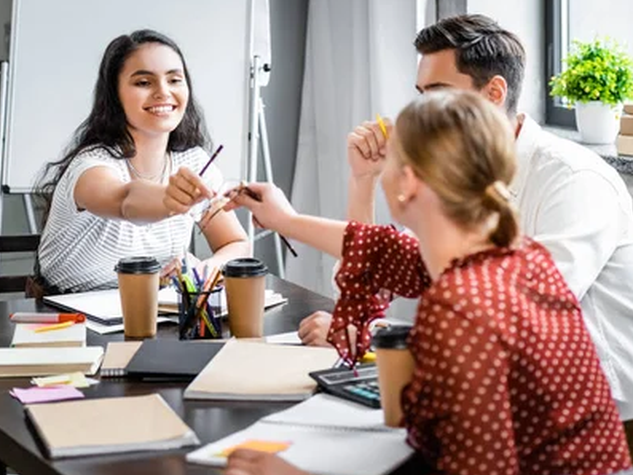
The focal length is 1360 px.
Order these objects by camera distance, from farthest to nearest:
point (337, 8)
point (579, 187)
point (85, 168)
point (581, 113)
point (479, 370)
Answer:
point (337, 8) > point (581, 113) > point (85, 168) > point (579, 187) > point (479, 370)

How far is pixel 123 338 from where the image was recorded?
7.58 feet

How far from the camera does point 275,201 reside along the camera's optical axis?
2278mm

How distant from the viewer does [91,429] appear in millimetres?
1738

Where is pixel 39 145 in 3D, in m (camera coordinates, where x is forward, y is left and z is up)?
(3.85, 0.78, 0.26)

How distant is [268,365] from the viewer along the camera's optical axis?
2.01 meters

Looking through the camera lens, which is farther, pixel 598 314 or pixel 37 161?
pixel 37 161

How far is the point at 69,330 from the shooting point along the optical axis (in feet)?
7.63

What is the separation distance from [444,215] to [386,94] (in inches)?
94.8

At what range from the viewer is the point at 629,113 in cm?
316

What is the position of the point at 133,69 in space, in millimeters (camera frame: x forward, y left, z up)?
(2961, 398, 366)

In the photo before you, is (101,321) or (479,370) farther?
(101,321)

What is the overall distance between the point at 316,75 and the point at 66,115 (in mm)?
866

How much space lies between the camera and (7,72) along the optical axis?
3.85m

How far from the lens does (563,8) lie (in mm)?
3788

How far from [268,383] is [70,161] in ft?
3.90

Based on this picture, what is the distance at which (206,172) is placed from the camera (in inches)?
119

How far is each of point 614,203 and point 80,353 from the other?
90 centimetres

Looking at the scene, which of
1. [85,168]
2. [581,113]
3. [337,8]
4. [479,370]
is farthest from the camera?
[337,8]

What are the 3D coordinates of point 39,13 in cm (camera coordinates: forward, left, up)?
(381, 77, 63)

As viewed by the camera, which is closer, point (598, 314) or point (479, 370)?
point (479, 370)

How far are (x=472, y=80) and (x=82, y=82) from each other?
177 cm

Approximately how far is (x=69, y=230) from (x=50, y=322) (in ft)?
1.81
